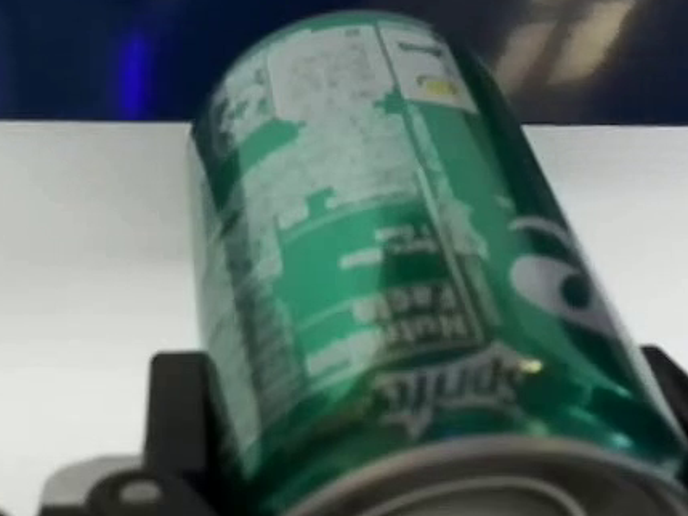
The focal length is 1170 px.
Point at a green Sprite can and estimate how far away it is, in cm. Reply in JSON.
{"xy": [457, 449], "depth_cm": 12.3}
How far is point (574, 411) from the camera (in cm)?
12.6
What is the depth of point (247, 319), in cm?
15.0
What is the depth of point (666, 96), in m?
0.261
